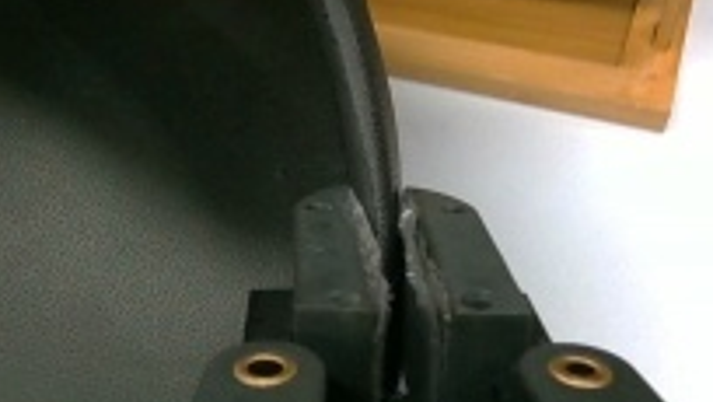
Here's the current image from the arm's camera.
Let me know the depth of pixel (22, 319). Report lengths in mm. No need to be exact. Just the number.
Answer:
149
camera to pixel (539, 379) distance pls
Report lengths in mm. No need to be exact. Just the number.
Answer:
70
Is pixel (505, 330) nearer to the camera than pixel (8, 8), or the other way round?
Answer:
pixel (505, 330)
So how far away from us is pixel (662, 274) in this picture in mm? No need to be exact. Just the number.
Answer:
227
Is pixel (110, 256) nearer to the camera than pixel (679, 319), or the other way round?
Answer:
pixel (110, 256)
